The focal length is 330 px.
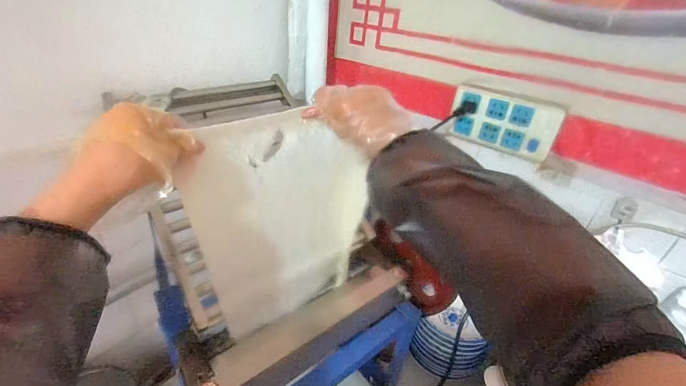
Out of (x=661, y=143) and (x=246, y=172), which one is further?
(x=661, y=143)

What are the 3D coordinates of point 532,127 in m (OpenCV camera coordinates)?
(0.327, -0.113, 0.568)

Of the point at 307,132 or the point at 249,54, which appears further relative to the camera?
the point at 249,54

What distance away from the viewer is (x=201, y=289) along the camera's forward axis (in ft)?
1.42

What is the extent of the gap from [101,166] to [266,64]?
1.780ft

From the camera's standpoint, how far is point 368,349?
56.1 centimetres

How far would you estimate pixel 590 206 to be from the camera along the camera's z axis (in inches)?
21.76

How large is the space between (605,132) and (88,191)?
0.67m

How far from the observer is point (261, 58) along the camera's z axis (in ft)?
2.35

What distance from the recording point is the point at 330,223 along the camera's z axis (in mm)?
503

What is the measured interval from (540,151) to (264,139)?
474 millimetres

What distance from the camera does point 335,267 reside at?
0.53 metres

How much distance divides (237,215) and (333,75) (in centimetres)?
52.0

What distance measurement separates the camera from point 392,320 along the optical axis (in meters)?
0.58

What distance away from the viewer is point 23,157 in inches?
18.75

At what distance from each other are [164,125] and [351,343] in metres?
0.43

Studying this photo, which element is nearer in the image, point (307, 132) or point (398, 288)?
point (307, 132)

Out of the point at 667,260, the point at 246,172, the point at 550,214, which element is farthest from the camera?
the point at 667,260

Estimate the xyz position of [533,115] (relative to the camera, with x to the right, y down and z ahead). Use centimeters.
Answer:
(32.4, -13.2, 56.0)

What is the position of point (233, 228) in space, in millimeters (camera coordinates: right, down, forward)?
(-140, 46, 423)

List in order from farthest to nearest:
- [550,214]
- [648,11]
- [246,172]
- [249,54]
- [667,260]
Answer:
[249,54], [667,260], [648,11], [246,172], [550,214]

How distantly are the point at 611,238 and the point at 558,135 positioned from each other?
0.19m

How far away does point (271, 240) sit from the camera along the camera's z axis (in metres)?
0.46
